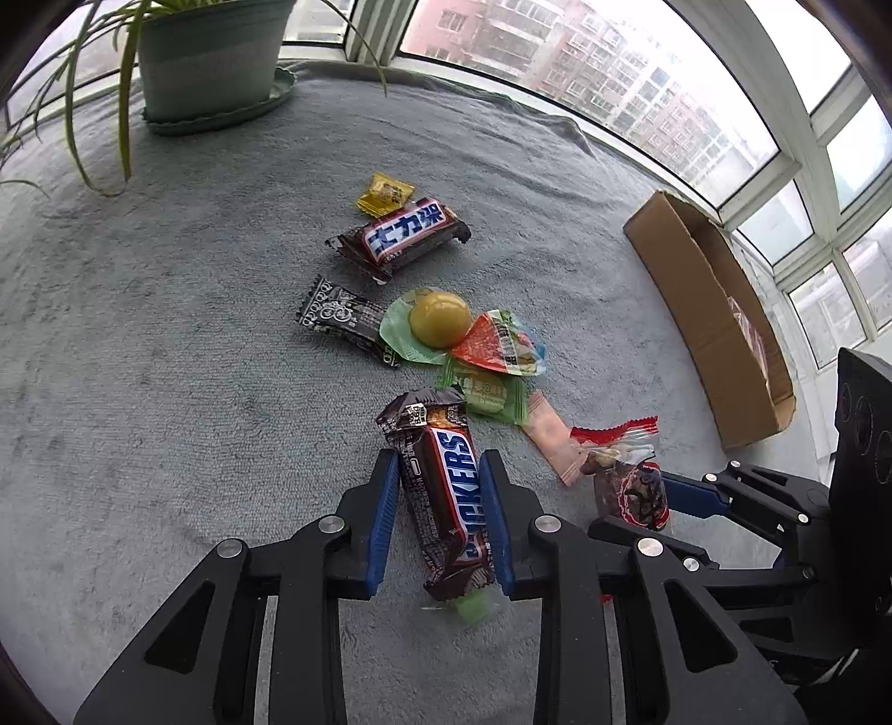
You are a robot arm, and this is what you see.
Input: The yellow candy @ <441, 318> — how wide is it in reality?
Output: 0.028 m
Input: Distance of the cardboard box from the lens?
A) 0.071 m
B) 0.233 m
C) 0.129 m
D) 0.422 m
Output: B)
Input: What's the z-distance of the brown chocolate bar @ <425, 424> from the camera?
A) 0.181 m
B) 0.117 m
C) 0.075 m
Output: B)
